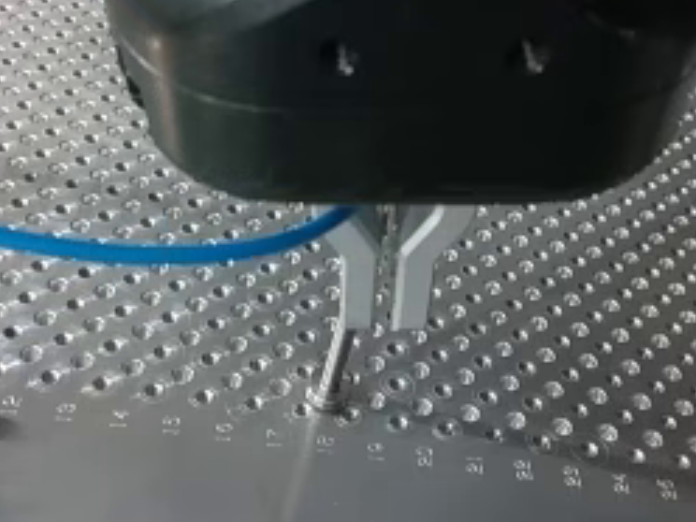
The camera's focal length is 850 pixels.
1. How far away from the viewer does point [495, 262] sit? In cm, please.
43.9 cm
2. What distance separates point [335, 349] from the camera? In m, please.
0.330 m
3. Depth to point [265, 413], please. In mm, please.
338 mm
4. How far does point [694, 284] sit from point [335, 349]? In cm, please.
22.6 cm
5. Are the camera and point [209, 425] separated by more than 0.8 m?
no
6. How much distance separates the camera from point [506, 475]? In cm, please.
34.0 cm
